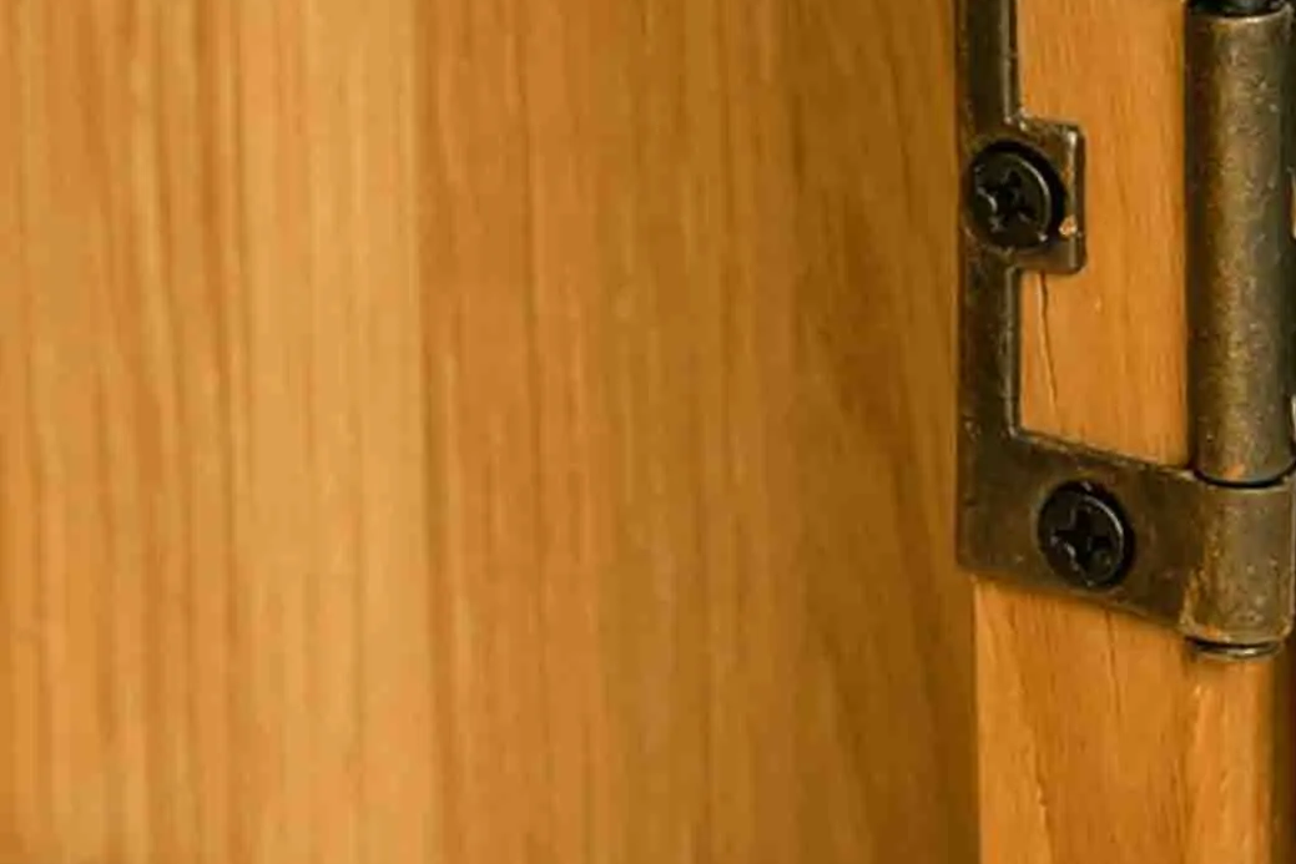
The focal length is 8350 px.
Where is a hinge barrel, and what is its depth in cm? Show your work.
Location: (1239, 241)
Endpoints: (1218, 1), (1239, 481)
Size in pixels = √((1239 - 1218)² + (481 - 1)²) = 480 px
True size ≈ 3.6 cm
Depth = focal length · true size / size in pixels = 8350 · 3.6 / 480 = 62.6 cm
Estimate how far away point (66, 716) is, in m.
0.760
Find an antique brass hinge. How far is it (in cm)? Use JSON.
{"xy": [1251, 208], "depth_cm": 62.3}
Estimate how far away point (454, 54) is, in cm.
70.8
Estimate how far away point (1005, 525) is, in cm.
64.7
